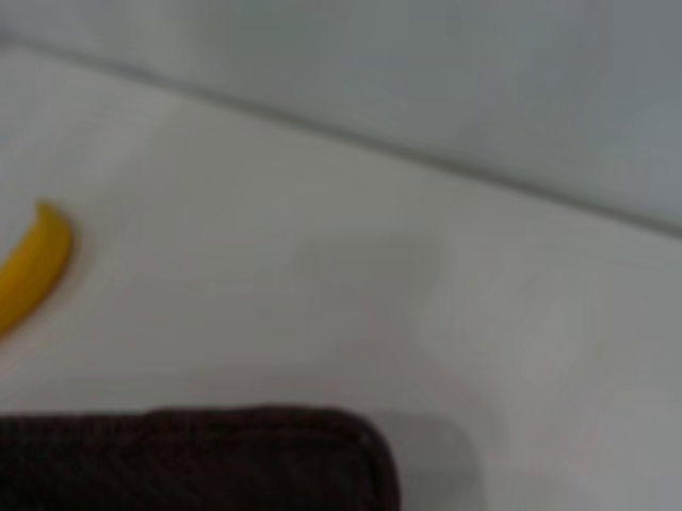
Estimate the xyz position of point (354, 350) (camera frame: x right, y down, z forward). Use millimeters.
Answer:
(4, 62, 423)

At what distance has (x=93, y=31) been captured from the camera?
53.0 cm

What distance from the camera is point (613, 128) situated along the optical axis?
353 mm

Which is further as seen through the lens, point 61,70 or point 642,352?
point 61,70

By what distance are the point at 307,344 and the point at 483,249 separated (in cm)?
13.6

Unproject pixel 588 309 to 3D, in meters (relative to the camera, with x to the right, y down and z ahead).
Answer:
(0.151, 0.033, 0.408)

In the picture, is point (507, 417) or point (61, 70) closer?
point (507, 417)

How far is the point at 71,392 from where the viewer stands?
0.44 metres

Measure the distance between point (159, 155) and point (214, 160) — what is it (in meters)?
0.05

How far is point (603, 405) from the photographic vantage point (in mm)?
382

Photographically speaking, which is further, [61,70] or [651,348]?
[61,70]

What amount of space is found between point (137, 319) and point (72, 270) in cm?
7.4

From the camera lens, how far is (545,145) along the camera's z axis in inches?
15.37

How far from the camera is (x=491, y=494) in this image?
14.32 inches

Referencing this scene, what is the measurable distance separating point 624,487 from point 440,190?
0.721 feet

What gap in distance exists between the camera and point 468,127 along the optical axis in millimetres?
408

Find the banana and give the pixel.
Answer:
[33, 265]

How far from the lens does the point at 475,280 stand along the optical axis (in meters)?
0.43
